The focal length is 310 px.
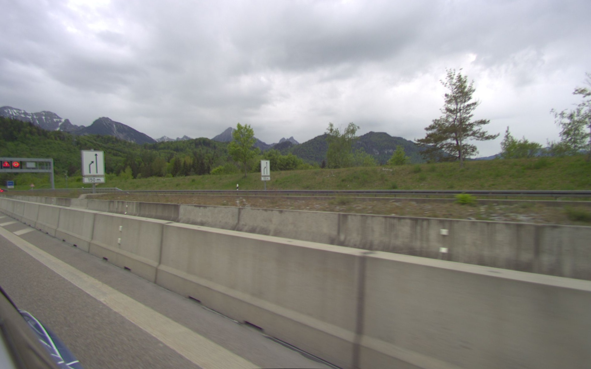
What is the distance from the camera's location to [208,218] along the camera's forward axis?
10193 millimetres

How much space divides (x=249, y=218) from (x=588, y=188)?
1947 centimetres

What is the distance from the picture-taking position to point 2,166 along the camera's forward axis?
7810cm

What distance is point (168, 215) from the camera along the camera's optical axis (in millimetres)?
11927

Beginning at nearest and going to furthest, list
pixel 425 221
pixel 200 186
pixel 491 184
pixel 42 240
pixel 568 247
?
pixel 568 247, pixel 425 221, pixel 42 240, pixel 491 184, pixel 200 186

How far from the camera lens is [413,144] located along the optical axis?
1260 inches

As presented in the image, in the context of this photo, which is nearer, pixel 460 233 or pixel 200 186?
pixel 460 233

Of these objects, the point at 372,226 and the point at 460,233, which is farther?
the point at 372,226

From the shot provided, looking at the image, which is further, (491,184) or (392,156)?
(392,156)

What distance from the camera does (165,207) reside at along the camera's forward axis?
12177 mm

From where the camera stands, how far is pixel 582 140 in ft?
84.2

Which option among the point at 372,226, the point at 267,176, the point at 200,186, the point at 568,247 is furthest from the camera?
the point at 200,186

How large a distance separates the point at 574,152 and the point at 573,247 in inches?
949

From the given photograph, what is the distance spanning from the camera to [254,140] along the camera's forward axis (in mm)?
40950

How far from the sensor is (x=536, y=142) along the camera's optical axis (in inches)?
1020

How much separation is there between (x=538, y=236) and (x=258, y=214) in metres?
6.15

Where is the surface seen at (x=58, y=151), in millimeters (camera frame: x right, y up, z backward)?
(-14379, 1913, -19048)

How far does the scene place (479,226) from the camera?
5.13 meters

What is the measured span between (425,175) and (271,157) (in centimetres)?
2477

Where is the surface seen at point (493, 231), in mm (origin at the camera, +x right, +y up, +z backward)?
(3312, -765, -5028)

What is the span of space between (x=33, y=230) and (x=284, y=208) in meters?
9.76

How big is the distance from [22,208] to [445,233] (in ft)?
59.2

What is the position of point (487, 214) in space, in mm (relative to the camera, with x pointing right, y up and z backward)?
(3530, -544, -5513)
